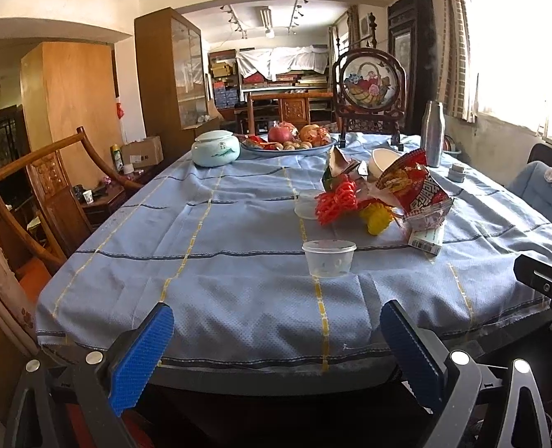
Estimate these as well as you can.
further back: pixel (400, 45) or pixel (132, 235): pixel (400, 45)
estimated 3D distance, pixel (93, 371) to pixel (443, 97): 182.5 centimeters
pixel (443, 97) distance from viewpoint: 120.9 centimeters
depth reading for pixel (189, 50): 240.4 centimeters
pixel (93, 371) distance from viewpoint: 5.2 centimeters
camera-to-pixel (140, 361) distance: 7.2 centimeters
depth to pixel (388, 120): 76.7 centimeters
